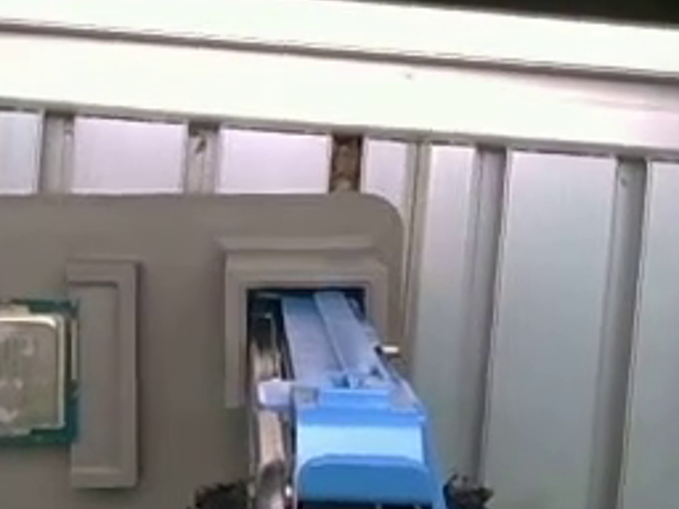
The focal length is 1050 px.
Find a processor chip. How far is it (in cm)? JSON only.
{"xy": [3, 351], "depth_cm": 27.0}
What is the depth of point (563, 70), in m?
0.292
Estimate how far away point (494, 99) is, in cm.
29.2
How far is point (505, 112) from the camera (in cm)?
29.2
